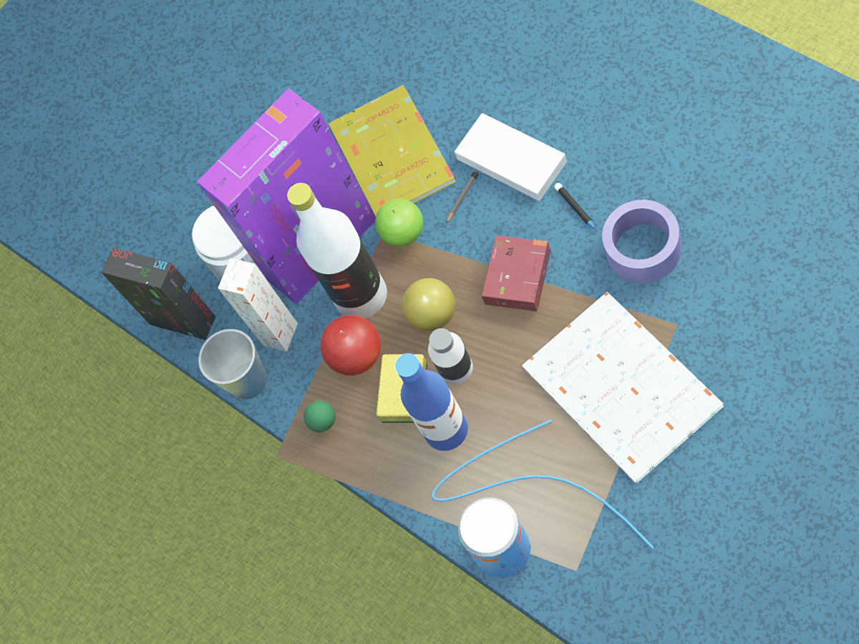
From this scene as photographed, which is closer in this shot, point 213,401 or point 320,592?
point 320,592

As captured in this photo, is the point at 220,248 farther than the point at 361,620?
No

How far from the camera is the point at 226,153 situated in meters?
1.983

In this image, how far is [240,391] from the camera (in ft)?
7.001

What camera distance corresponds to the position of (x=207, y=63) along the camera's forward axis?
241.9 cm

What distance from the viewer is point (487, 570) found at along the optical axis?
1.975 metres

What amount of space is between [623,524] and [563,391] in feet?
0.635

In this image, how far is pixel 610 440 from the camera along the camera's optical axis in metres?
2.032

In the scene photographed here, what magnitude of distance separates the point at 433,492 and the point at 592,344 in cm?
28.6

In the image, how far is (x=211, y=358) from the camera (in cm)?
214.1

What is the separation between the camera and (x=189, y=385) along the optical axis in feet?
9.578

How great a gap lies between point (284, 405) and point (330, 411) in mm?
86

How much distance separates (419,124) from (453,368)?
16.03 inches

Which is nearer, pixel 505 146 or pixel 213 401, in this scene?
pixel 505 146

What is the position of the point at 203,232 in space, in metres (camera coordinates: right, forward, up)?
(-0.310, 2.169, 0.122)

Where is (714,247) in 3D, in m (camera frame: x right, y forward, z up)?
(0.381, 2.120, 0.100)

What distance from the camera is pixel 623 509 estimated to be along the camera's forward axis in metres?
2.003
